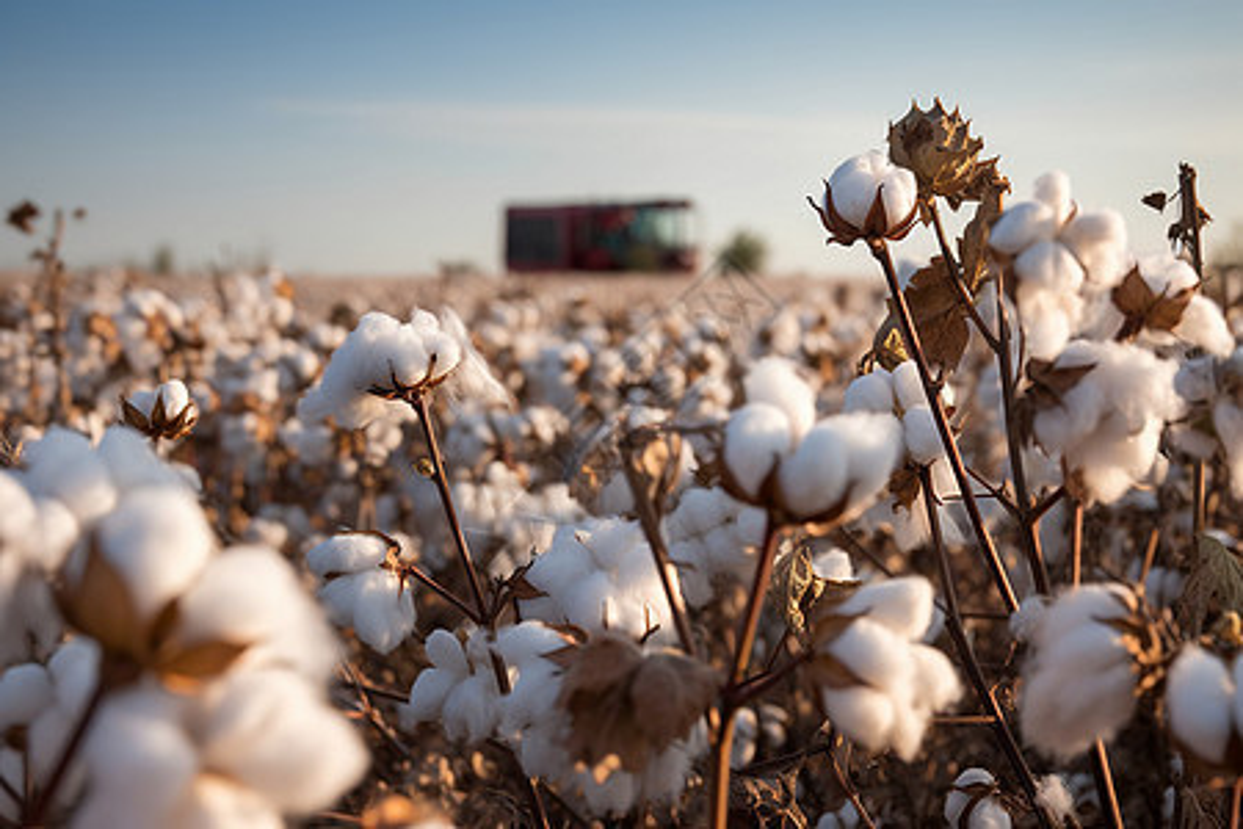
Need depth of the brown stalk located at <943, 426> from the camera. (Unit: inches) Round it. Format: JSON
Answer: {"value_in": 41}
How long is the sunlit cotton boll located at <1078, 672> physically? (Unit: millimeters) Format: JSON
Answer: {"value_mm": 77}
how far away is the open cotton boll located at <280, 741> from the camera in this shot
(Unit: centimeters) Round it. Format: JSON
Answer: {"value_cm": 62}
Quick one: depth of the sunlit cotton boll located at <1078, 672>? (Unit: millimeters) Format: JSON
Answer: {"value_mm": 783}
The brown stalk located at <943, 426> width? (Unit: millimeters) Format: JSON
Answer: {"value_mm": 7}
